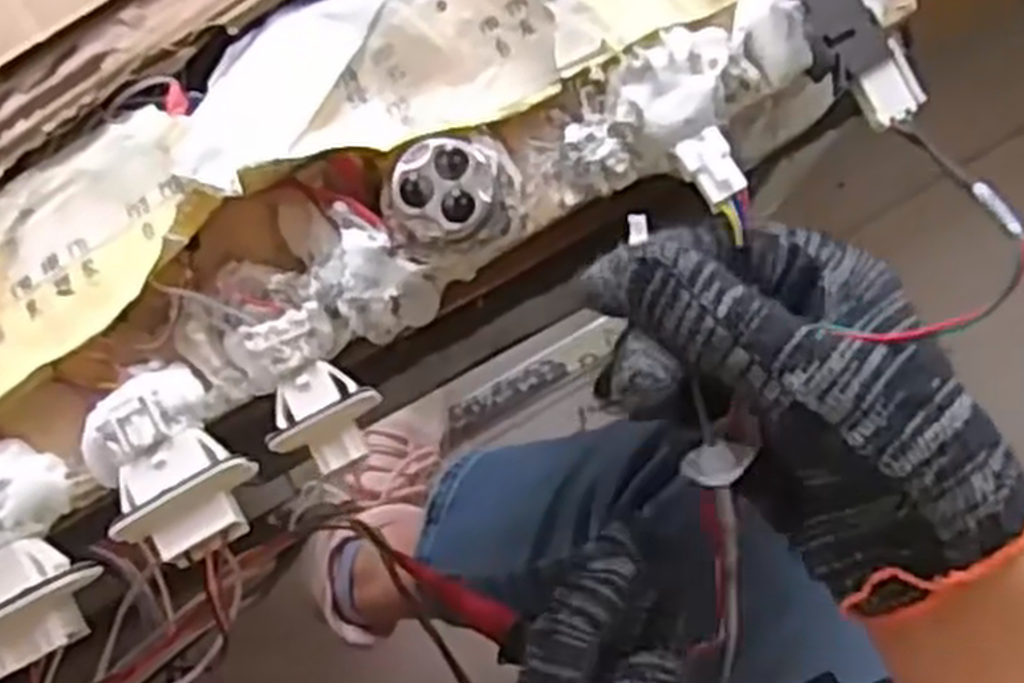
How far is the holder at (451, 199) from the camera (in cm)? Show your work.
Opposite edges: (382, 192), (521, 192)
Actual span ≈ 3.8 cm
Span in pixels = 521 − 382 = 139 px
Focal length ≈ 1060 px
Depth = focal length × actual span ÷ span in pixels = 1060 × 3.8 ÷ 139 = 29.0 cm
